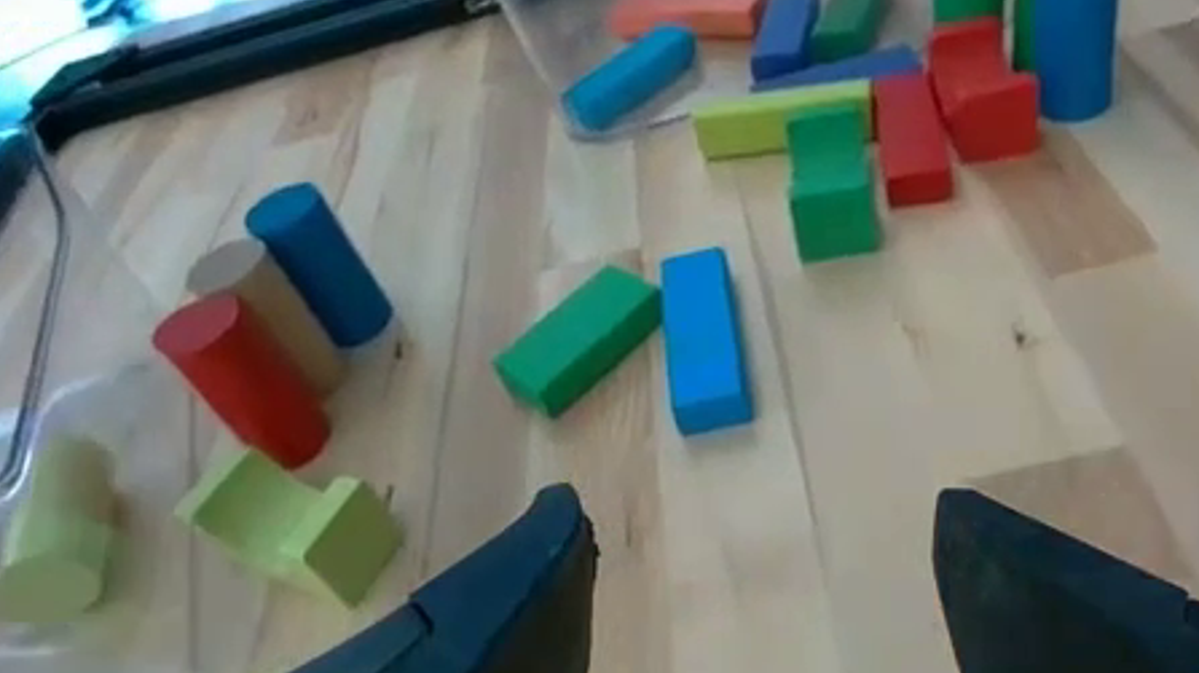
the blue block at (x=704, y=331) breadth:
2.5 cm
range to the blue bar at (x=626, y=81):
42.5 cm
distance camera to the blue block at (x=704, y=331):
29.3 cm
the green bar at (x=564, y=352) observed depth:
30.3 cm
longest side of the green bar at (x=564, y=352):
6.3 cm
